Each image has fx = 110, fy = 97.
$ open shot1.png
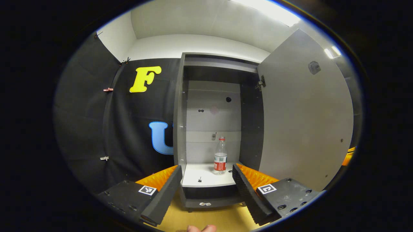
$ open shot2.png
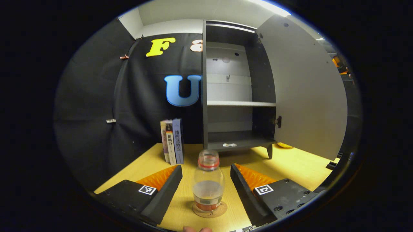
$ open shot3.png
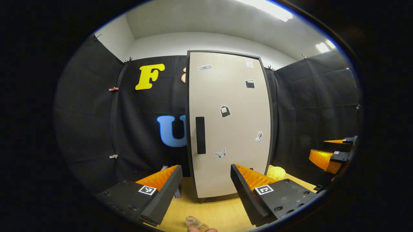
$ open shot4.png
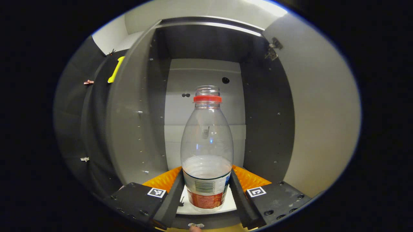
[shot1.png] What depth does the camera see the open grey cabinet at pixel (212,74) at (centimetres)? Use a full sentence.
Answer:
The estimated depth of the open grey cabinet at pixel (212,74) from the camera is 51.0 cm.
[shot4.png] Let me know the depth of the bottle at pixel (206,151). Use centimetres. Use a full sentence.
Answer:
The camera sees the bottle at pixel (206,151) at a depth of 9.4 cm.
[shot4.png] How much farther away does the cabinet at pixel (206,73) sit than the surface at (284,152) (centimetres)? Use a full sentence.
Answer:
With the surface at (284,152) set to zero depth, the cabinet at pixel (206,73) sits at 24.2 cm.
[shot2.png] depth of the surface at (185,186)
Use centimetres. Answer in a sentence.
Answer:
The camera's distance to the surface at (185,186) comes out to 30.7 cm.
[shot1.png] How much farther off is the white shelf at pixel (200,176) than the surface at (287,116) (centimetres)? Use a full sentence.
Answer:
The camera's distance to the white shelf at pixel (200,176) is greater than its distance to the surface at (287,116) by 16.6 cm.
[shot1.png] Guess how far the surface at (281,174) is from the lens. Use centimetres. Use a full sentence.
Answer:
The surface at (281,174) appears at a camera distance of 22.7 cm.
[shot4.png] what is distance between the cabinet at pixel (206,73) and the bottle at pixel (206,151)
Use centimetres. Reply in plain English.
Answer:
Straight-line distance, the cabinet at pixel (206,73) to the bottle at pixel (206,151): 43.7 cm.
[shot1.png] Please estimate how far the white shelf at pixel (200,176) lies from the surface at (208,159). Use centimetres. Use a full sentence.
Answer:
Measured in 3D, the distance from the white shelf at pixel (200,176) to the surface at (208,159) is 20.2 cm.
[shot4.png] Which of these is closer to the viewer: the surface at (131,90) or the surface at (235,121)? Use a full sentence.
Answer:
The nearer to the camera, of the surface at (131,90) and the surface at (235,121), is the surface at (131,90).
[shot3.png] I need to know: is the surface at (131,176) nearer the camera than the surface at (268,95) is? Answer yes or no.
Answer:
no
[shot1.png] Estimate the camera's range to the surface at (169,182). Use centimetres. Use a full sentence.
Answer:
The distance between the lens and the surface at (169,182) is 8.8 cm.
